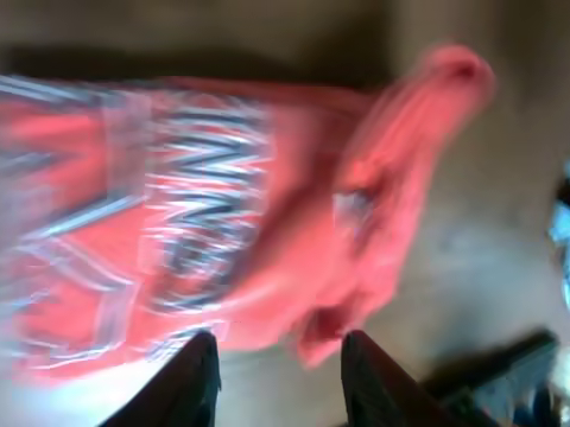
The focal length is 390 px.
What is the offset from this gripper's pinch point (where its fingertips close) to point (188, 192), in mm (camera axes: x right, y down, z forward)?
(-43, -43, 83)

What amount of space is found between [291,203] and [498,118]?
249 millimetres

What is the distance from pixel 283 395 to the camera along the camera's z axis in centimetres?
32.3

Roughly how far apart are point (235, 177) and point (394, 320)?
0.247m

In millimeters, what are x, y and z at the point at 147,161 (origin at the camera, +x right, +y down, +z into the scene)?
(-61, -23, 171)

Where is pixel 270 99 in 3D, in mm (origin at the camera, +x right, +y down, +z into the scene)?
(-7, -56, 187)

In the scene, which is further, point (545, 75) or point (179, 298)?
point (545, 75)

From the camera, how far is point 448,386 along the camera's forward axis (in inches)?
17.39

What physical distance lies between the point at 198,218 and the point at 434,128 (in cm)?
14.3

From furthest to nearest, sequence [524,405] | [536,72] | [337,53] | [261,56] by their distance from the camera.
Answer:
[524,405] > [536,72] > [337,53] > [261,56]

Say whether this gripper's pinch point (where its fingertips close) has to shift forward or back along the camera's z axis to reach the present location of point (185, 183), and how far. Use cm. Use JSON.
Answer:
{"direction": "forward", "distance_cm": 8.1}

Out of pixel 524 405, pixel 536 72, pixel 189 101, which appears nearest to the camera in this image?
pixel 189 101

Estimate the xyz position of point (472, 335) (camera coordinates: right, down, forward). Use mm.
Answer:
(209, 136, 431)

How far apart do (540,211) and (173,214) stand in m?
0.410

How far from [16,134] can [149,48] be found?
79mm

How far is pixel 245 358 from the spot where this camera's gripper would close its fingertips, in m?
0.214

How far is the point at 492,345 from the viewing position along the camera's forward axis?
0.460 meters

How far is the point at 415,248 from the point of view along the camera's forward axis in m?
0.343

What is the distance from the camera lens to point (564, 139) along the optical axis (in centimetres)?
40.1

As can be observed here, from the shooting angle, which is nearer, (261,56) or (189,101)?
(189,101)

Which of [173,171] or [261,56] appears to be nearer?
[173,171]

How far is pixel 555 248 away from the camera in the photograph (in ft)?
1.508

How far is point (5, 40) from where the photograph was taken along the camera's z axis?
0.173 m

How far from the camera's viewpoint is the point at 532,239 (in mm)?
430

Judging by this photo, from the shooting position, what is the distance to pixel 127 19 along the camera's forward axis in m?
0.192

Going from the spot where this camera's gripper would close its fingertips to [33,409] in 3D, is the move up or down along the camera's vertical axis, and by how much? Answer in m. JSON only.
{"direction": "down", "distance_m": 0.085}

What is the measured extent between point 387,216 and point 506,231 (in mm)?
245
